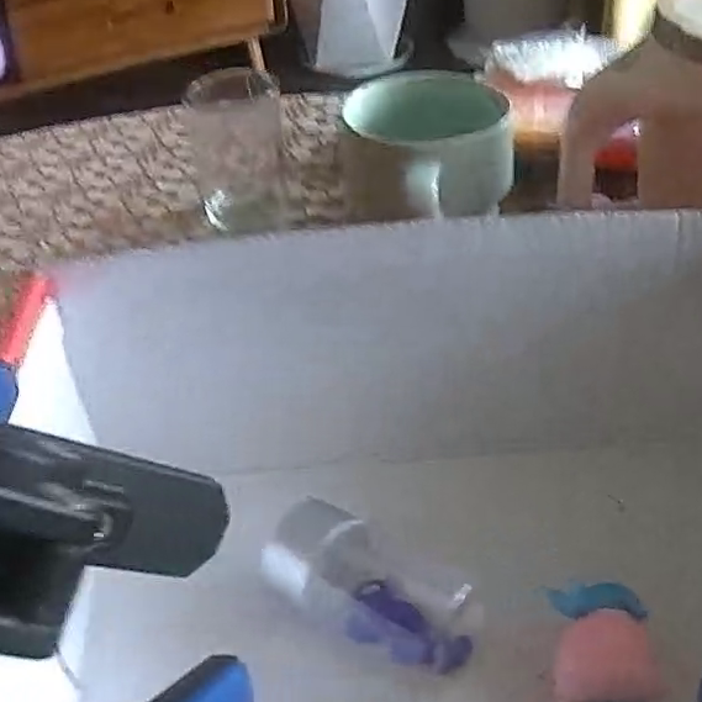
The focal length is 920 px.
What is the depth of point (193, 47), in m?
1.53
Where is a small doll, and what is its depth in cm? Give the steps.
Location: (605, 660)
Edges: (554, 697), (662, 692)
Span in the image = √((662 - 554)² + (697 - 692)²) = 108 px
Physical span ≈ 3.3 cm
Depth = focal length × physical span / span in the image = 920 × 3.3 / 108 = 28.1 cm
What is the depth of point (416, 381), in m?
0.33
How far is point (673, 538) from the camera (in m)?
0.33
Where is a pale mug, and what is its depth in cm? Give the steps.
Location: (391, 153)
Edges: (340, 149), (513, 141)
Span in the image = √((513 - 340)² + (149 - 141)²) = 173 px
Physical span ≈ 8.3 cm
Depth = focal length × physical span / span in the image = 920 × 8.3 / 173 = 44.1 cm
